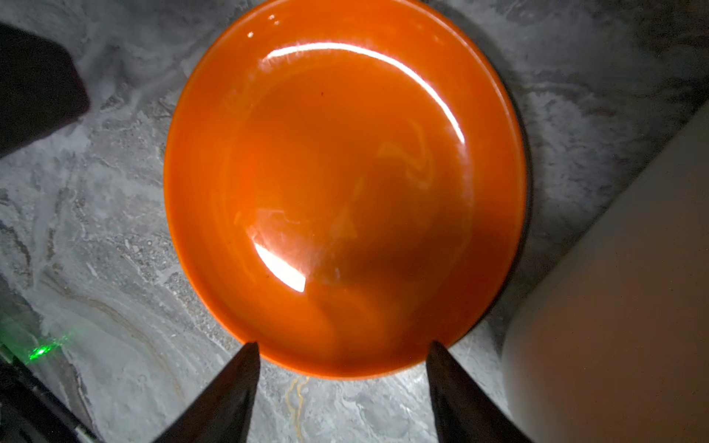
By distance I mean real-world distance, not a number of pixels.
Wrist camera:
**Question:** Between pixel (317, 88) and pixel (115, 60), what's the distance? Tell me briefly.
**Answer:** About 132 mm apart.

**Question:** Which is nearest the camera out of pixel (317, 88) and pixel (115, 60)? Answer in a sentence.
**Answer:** That's pixel (317, 88).

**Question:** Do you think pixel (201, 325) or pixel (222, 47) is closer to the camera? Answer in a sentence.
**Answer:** I'd say pixel (222, 47).

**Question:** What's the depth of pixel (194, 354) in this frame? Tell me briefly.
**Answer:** Looks like 160 mm.

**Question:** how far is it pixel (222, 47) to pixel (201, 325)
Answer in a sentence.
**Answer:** It's about 146 mm.

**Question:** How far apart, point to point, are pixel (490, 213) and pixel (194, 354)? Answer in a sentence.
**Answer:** I'd say 186 mm.

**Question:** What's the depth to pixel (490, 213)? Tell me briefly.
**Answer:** Looks like 98 mm.

